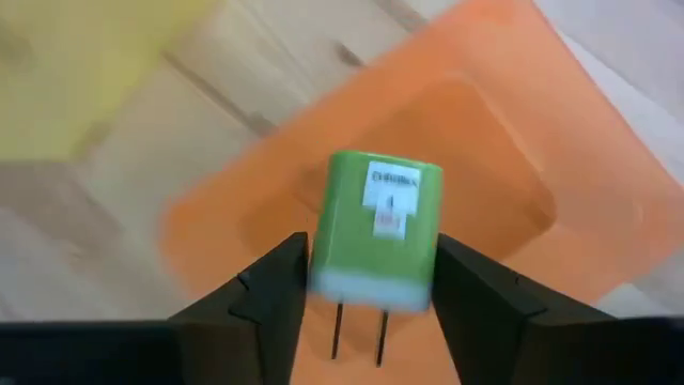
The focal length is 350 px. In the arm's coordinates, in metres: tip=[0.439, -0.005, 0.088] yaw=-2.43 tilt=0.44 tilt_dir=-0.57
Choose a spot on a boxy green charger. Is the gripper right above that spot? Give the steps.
Boxy green charger: pixel (376, 231)
Where the gripper would land: (374, 251)
Error right in the picture ≈ 0.001 m
Error up in the picture ≈ 0.007 m
Picture right, in the arm's axes = (cos(yaw), sin(yaw)) = (cos(-2.43), sin(-2.43)) = (-0.757, -0.653)
Picture up, in the arm's axes = (-sin(yaw), cos(yaw)) = (0.653, -0.757)
Move = error right × picture right + error up × picture up = 0.001 × (-0.757, -0.653) + 0.007 × (0.653, -0.757) = (0.004, -0.006) m
Goal = tip + move = (0.439, -0.005) + (0.004, -0.006) = (0.443, -0.011) m
Distance to move = √(0.004² + (-0.006)²) = 0.007 m
Lined up (within 0.02 m)? 0.007 < 0.02, so yes
